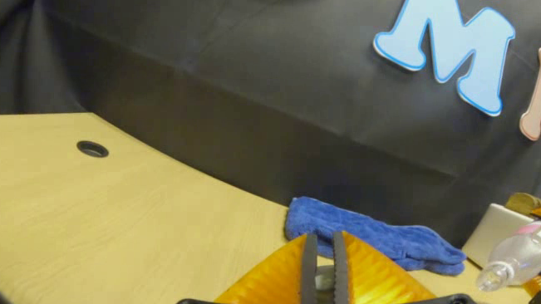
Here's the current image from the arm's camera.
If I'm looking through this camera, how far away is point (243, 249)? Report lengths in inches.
12.4 inches
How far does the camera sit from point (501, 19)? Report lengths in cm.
41.5 centimetres
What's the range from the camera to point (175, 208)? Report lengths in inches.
13.6 inches
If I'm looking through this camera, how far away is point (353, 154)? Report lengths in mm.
500 millimetres
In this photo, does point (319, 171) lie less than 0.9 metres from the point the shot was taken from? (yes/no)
yes
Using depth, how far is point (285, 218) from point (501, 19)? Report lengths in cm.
77.9 centimetres
